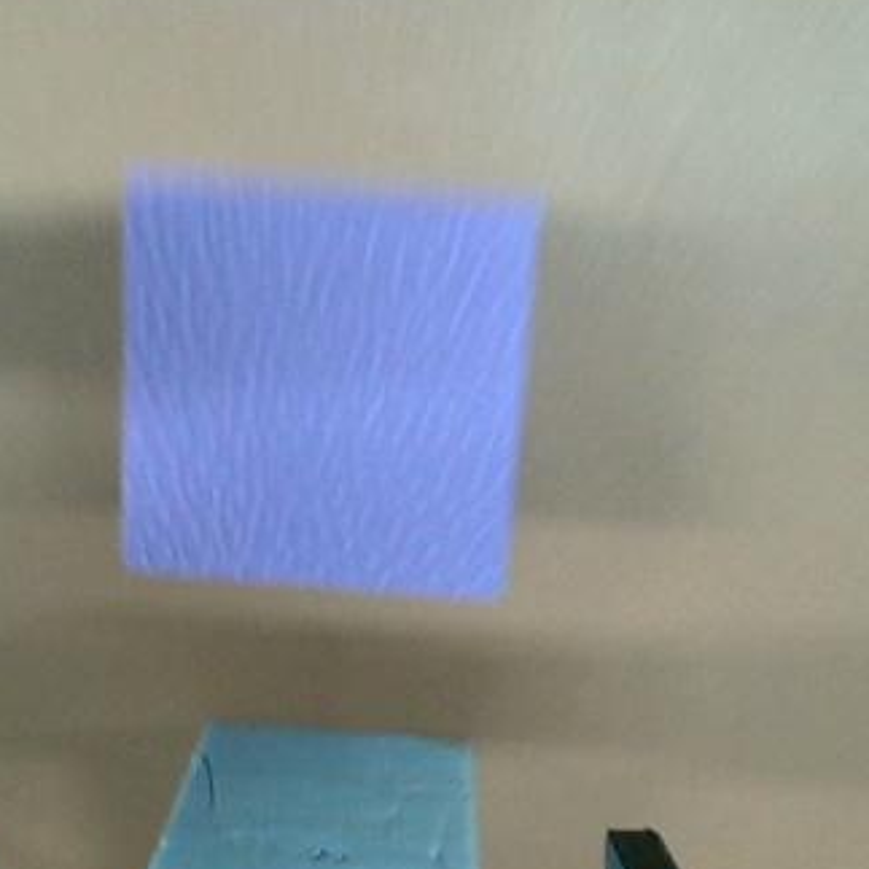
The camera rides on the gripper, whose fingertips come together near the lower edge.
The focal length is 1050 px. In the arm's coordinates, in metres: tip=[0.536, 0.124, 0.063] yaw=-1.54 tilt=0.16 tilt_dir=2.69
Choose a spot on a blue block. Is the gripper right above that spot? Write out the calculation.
Blue block: at (324, 835)
Where the gripper would land: (339, 678)
Offset right in the image ≈ 0.001 m
Offset up in the image ≈ -0.012 m
Image right, in the arm's axes = (cos(yaw), sin(yaw)) = (cos(-1.54), sin(-1.54)) = (0.031, -1.000)
Image up, in the arm's axes = (-sin(yaw), cos(yaw)) = (1.000, 0.031)
Move = offset right · image right + offset up · image up = 0.001 · (0.031, -1.000) + (-0.012) · (1.000, 0.031) = (-0.012, -0.001) m
Goal = tip + move = (0.536, 0.124) + (-0.012, -0.001) = (0.524, 0.123) m
Length of the move = √((-0.012)² + (-0.001)²) = 0.012 m
Lined up (within 0.02 m)? 0.012 < 0.02, so yes
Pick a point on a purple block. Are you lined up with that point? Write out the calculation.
Purple block: at (332, 383)
Where the gripper would land: (339, 678)
Offset right in the image ≈ 0.006 m
Offset up in the image ≈ 0.076 m
Image right, in the arm's axes = (cos(yaw), sin(yaw)) = (cos(-1.54), sin(-1.54)) = (0.031, -1.000)
Image up, in the arm's axes = (-sin(yaw), cos(yaw)) = (1.000, 0.031)
Move = offset right · image right + offset up · image up = 0.006 · (0.031, -1.000) + 0.076 · (1.000, 0.031) = (0.076, -0.004) m
Goal = tip + move = (0.536, 0.124) + (0.076, -0.004) = (0.612, 0.120) m
Length of the move = √(0.076² + (-0.004)²) = 0.076 m
Lined up (within 0.02 m)? 0.076 ≥ 0.02, so no
